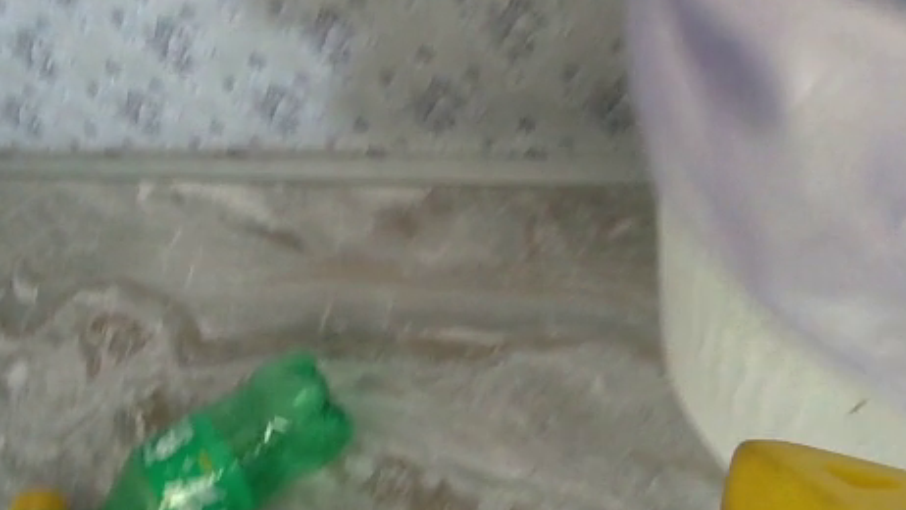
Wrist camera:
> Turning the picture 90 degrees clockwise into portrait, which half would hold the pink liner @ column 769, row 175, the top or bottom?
Bottom.
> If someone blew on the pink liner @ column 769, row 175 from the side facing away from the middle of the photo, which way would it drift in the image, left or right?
Left.
